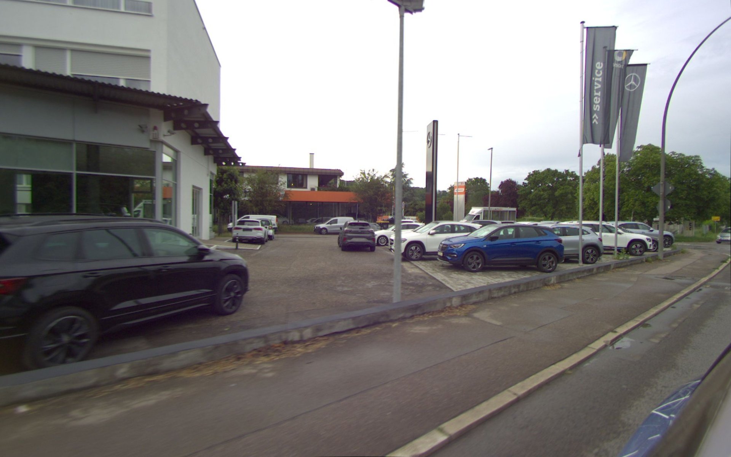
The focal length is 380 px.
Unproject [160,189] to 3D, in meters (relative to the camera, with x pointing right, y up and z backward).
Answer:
(-7.25, 1.22, -13.67)

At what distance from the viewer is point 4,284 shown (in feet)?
11.8

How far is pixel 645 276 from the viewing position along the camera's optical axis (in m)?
10.7

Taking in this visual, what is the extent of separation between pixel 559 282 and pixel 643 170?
4175 cm

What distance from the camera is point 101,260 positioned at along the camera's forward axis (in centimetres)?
442

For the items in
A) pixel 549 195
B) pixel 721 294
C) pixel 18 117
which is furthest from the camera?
pixel 549 195

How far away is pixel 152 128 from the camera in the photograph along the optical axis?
13238mm

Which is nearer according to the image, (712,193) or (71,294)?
(71,294)

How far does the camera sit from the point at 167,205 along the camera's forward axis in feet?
51.5

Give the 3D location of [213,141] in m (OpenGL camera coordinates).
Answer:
(-6.93, 3.76, -17.73)

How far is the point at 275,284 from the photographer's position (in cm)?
923

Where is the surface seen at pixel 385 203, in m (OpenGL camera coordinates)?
(2.81, 2.18, -42.67)

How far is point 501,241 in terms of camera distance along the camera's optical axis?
12843 millimetres

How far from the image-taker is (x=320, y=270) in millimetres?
12150

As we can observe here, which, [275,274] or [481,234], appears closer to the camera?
[275,274]

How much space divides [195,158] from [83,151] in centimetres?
620

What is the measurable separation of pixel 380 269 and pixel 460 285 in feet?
10.9

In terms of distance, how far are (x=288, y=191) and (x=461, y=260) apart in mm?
34545

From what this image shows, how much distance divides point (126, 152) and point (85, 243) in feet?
39.3

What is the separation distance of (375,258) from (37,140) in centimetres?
1213

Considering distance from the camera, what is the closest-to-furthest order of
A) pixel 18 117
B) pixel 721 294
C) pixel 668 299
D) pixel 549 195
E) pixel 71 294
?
pixel 71 294, pixel 668 299, pixel 721 294, pixel 18 117, pixel 549 195

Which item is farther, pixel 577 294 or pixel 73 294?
pixel 577 294

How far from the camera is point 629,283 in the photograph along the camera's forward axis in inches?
371
